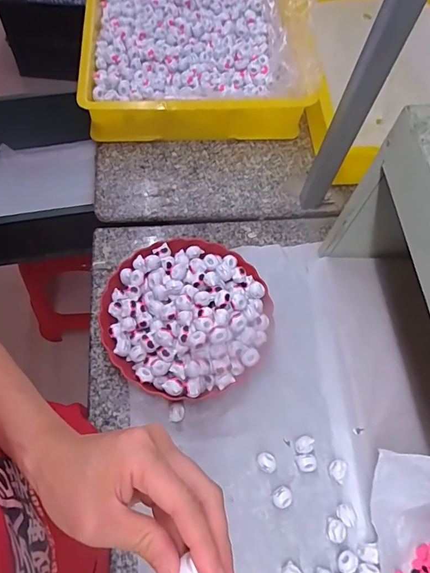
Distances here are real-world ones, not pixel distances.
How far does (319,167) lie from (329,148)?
0.122 feet

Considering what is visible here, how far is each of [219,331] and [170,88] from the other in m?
0.479

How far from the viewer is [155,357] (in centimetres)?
54.6

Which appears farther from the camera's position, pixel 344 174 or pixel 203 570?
pixel 344 174

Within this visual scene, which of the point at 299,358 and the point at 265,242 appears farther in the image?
the point at 265,242

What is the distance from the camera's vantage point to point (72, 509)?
207 mm

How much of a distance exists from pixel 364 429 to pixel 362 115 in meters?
0.417

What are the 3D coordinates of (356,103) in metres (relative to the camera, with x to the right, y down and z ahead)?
(0.176, -0.232, 0.553)

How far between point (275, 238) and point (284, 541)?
45.1 cm

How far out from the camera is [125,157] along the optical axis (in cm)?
76.1

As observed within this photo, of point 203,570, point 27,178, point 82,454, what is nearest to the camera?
point 203,570

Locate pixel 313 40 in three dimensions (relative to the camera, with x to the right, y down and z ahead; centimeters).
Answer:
(17.5, -45.0, 79.3)

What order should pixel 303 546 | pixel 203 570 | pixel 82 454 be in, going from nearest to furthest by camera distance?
pixel 203 570 → pixel 82 454 → pixel 303 546

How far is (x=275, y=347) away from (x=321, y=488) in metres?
0.201

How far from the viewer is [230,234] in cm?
70.8

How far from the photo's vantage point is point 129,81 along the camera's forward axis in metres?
0.761

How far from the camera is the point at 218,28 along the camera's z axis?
0.850 m

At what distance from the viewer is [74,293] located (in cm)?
113.1

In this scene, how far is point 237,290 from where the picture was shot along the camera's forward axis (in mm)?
593

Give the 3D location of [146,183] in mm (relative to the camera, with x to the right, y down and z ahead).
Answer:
(-128, -187, 739)

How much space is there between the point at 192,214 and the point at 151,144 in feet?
0.568

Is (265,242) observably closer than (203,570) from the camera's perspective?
No

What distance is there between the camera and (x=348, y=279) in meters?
0.677
